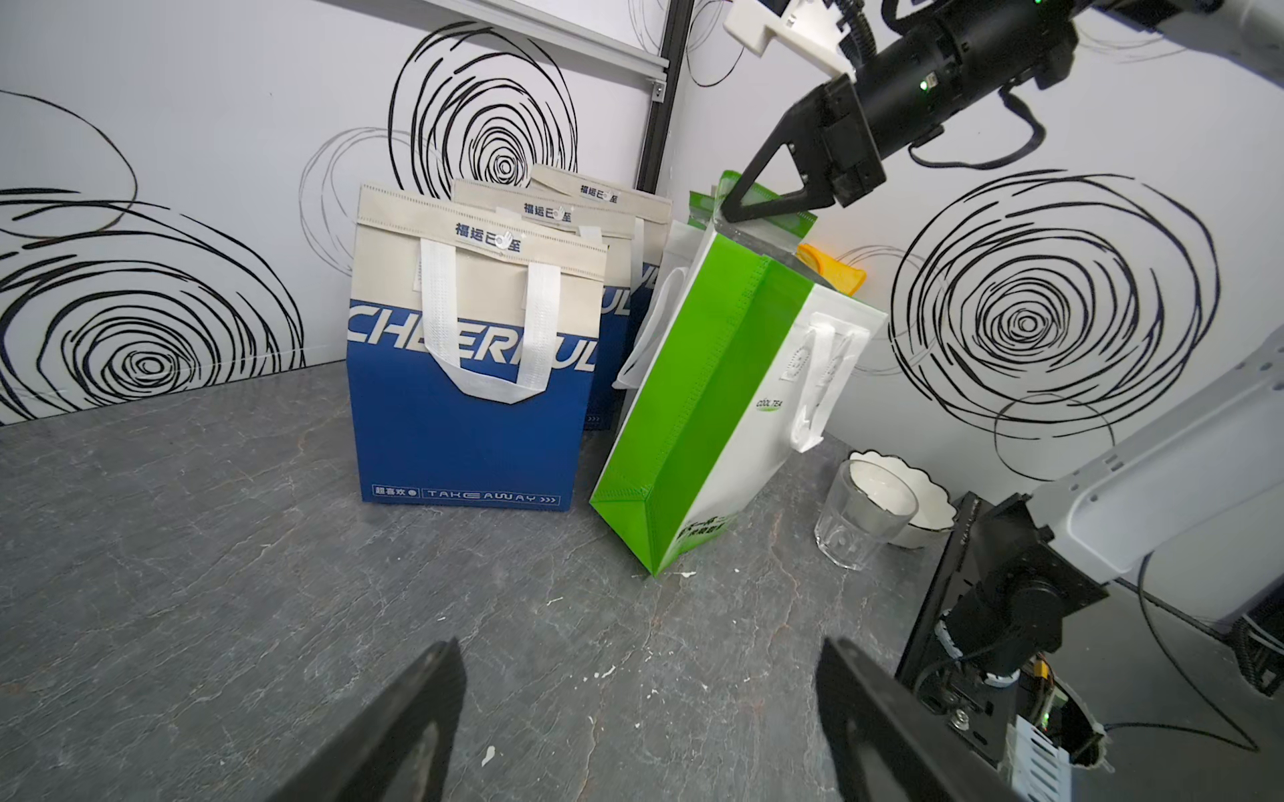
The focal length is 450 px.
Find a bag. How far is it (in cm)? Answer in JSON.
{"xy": [470, 371], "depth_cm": 36.6}
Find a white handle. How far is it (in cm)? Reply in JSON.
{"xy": [649, 338], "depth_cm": 41.3}
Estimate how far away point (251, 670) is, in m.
0.305
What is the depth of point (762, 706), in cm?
36.1
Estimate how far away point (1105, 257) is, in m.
0.531
